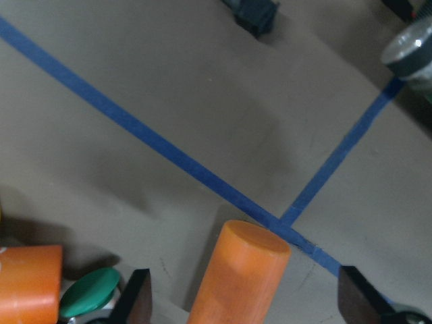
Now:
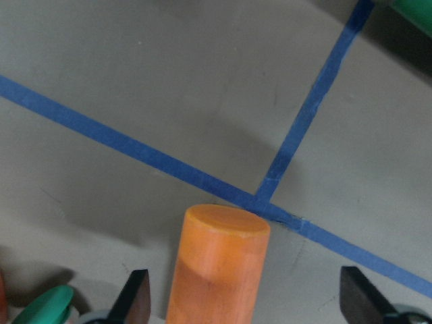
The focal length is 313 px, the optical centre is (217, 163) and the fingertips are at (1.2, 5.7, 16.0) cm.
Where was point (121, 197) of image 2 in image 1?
[170, 202]
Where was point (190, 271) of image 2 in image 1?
[221, 273]
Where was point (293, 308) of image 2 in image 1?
[295, 320]
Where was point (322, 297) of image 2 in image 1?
[321, 315]
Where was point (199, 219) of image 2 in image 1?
[236, 234]
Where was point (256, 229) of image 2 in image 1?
[281, 250]
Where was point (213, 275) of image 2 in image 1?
[240, 281]
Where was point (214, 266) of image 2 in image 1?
[243, 274]
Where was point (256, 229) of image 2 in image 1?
[280, 249]
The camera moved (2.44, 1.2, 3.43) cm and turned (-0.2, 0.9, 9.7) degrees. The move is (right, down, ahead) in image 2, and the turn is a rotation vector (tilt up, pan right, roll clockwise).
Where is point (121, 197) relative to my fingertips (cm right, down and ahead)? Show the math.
In image 1: (170, 202)
Lens distortion: small
With the camera's turn undone = (170, 202) rotated by (0.2, -0.9, -9.7) degrees = (172, 209)
Shift in x = 172 - 121 = 51 px
Pixels from centre = 172 - 217 = -45 px
Depth = (focal length * move right - pixels from centre * move ahead) / shift = (313 * 2.44 - (-45) * 3.43) / 51 = (763.72 - (-154.35)) / 51 = 918.07 / 51 = 18.0 cm
Right of the camera = (x - centre x) * depth / focal length = (121 - 217) * 18.0 / 313 = -5.5 cm
Down from the camera = (y - centre y) * depth / focal length = (197 - 163) * 18.0 / 313 = 2.0 cm
Offset = (right, down, depth) - fingertips = (-5.5, 2.0, 18.0) - (1.2, 5.7, 16.0) = (-6.7, -3.7, 2.0) cm
Is that point where the fingertips would close? no
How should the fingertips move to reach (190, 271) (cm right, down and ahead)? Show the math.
In image 1: (221, 273)
Lens distortion: small
With the camera's turn undone = (221, 273) rotated by (0.2, -0.9, -9.7) degrees = (234, 270)
Shift in x = 234 - 190 = 44 px
Pixels from centre = 234 - 217 = 17 px
Depth = (focal length * move right - pixels from centre * move ahead) / shift = (313 * 2.44 - 17 * 3.43) / 44 = (763.72 - 58.31) / 44 = 705.41 / 44 = 16.0 cm
Right of the camera = (x - centre x) * depth / focal length = (190 - 217) * 16.0 / 313 = -1.4 cm
Down from the camera = (y - centre y) * depth / focal length = (271 - 163) * 16.0 / 313 = 5.5 cm
Offset = (right, down, depth) - fingertips = (-1.4, 5.5, 16.0) - (1.2, 5.7, 16.0) = (-2.6, -0.2, 0.0) cm
Is that point where the fingertips would close? maybe
